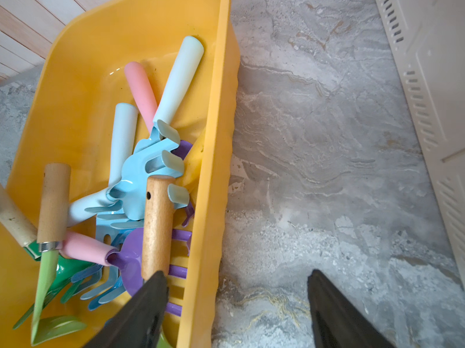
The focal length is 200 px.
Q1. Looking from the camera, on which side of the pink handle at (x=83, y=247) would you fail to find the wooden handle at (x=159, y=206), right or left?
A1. Left.

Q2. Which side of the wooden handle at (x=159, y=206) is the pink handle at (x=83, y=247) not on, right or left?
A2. Right.

